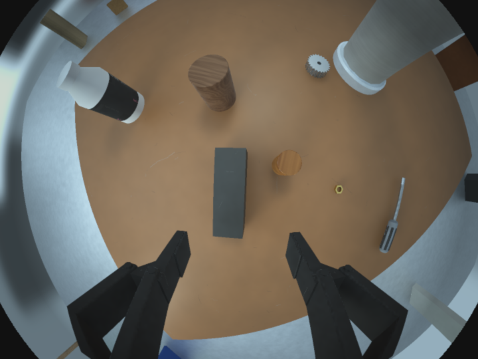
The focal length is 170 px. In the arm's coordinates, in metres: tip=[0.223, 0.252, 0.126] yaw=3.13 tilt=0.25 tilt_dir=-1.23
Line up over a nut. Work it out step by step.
Nut: pixel (340, 190)
Going straight down, the gripper lands at: (242, 227)
Error right in the picture ≈ 0.117 m
Error up in the picture ≈ 0.033 m
Picture right, in the arm's axes = (cos(yaw), sin(yaw)) = (cos(3.13), sin(3.13)) = (-1.000, 0.012)
Picture up, in the arm's axes = (-sin(yaw), cos(yaw)) = (-0.012, -1.000)
Move = error right * picture right + error up * picture up = 0.117 * (-1.000, 0.012) + 0.033 * (-0.012, -1.000) = (-0.117, -0.032) m
New position = tip + move = (0.223, 0.252) + (-0.117, -0.032) = (0.106, 0.220) m
Length of the move = sqrt((-0.117)^2 + (-0.032)^2) = 0.121 m
Lined up before moving (within 0.02 m)? 0.121 >= 0.02, so no
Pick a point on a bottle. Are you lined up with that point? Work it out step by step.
Bottle: pixel (101, 92)
Going straight down, the gripper lands at: (242, 227)
Error right in the picture ≈ -0.150 m
Error up in the picture ≈ 0.138 m
Picture right, in the arm's axes = (cos(yaw), sin(yaw)) = (cos(3.13), sin(3.13)) = (-1.000, 0.012)
Picture up, in the arm's axes = (-sin(yaw), cos(yaw)) = (-0.012, -1.000)
Move = error right * picture right + error up * picture up = -0.150 * (-1.000, 0.012) + 0.138 * (-0.012, -1.000) = (0.148, -0.140) m
New position = tip + move = (0.223, 0.252) + (0.148, -0.140) = (0.371, 0.112) m
Length of the move = sqrt(0.148^2 + (-0.140)^2) = 0.204 m
Lined up (within 0.02 m)? 0.204 >= 0.02, so no
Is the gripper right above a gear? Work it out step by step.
Gear: pixel (317, 66)
Going straight down, the gripper lands at: (242, 227)
Error right in the picture ≈ 0.094 m
Error up in the picture ≈ 0.190 m
Picture right, in the arm's axes = (cos(yaw), sin(yaw)) = (cos(3.13), sin(3.13)) = (-1.000, 0.012)
Picture up, in the arm's axes = (-sin(yaw), cos(yaw)) = (-0.012, -1.000)
Move = error right * picture right + error up * picture up = 0.094 * (-1.000, 0.012) + 0.190 * (-0.012, -1.000) = (-0.096, -0.189) m
New position = tip + move = (0.223, 0.252) + (-0.096, -0.189) = (0.127, 0.063) m
Length of the move = sqrt((-0.096)^2 + (-0.189)^2) = 0.212 m
Lined up (within 0.02 m)? 0.212 >= 0.02, so no
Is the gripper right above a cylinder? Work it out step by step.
Cylinder: pixel (287, 163)
Going straight down, the gripper lands at: (242, 227)
Error right in the picture ≈ 0.039 m
Error up in the picture ≈ 0.060 m
Picture right, in the arm's axes = (cos(yaw), sin(yaw)) = (cos(3.13), sin(3.13)) = (-1.000, 0.012)
Picture up, in the arm's axes = (-sin(yaw), cos(yaw)) = (-0.012, -1.000)
Move = error right * picture right + error up * picture up = 0.039 * (-1.000, 0.012) + 0.060 * (-0.012, -1.000) = (-0.040, -0.060) m
New position = tip + move = (0.223, 0.252) + (-0.040, -0.060) = (0.183, 0.192) m
Length of the move = sqrt((-0.040)^2 + (-0.060)^2) = 0.072 m
Lined up (within 0.02 m)? 0.072 >= 0.02, so no
